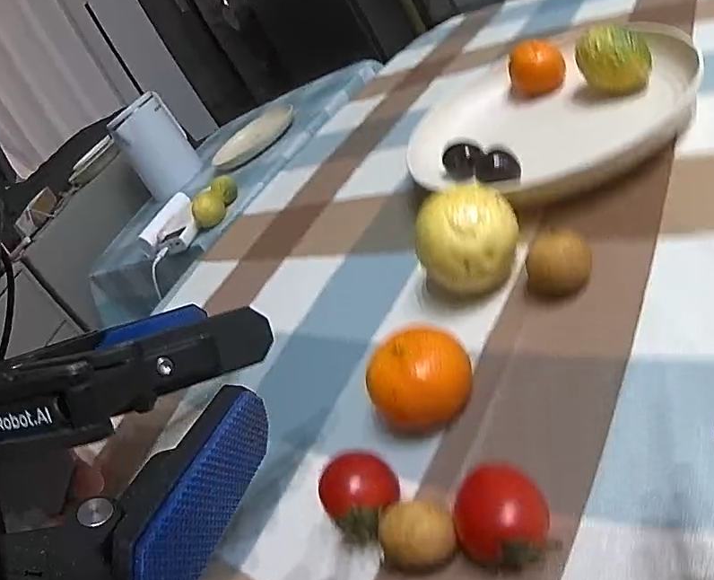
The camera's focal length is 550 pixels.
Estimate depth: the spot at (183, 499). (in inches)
3.4in

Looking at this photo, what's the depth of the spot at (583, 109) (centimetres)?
32.5cm

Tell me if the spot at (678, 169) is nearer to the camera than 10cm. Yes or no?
No

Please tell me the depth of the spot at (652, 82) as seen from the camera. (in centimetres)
30.1cm

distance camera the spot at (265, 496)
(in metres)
0.244m

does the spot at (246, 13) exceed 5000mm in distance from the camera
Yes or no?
No

